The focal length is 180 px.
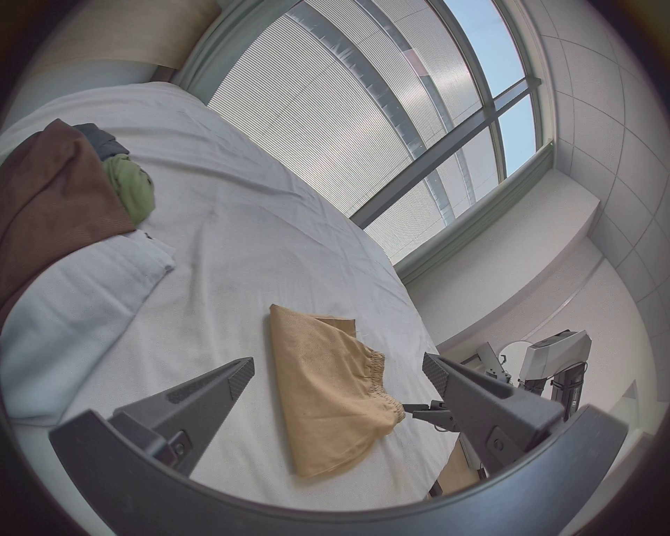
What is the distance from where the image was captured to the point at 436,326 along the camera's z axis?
1.750 meters

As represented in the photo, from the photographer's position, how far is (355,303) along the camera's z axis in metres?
0.531

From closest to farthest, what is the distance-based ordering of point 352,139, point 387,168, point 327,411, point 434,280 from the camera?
point 327,411, point 352,139, point 387,168, point 434,280

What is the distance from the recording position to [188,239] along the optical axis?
0.772ft

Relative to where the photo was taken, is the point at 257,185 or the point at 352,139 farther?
the point at 352,139

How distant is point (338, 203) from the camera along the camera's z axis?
140.6cm

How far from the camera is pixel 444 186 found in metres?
1.380

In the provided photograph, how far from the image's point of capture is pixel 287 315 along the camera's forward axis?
255mm

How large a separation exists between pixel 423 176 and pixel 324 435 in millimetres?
1588

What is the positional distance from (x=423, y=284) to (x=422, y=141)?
4.908ft

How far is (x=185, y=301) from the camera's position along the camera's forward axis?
0.611 ft

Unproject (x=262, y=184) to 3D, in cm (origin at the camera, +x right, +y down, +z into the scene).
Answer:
(-23.9, -27.8, 54.3)

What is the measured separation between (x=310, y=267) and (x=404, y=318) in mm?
597

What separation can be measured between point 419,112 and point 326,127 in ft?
2.351

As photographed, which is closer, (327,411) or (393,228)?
(327,411)

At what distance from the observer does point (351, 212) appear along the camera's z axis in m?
1.496

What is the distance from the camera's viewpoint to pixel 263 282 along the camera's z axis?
1.033 feet

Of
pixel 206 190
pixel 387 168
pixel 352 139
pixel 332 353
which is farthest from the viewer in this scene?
pixel 387 168

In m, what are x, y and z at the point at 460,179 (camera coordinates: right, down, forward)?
(1.155, -0.819, 1.354)

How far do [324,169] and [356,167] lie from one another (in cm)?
23.8

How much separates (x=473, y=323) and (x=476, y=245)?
34.19 inches

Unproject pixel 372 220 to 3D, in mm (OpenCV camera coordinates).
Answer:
(315, -401, 1463)

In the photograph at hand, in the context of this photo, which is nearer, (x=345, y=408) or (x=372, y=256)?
(x=345, y=408)
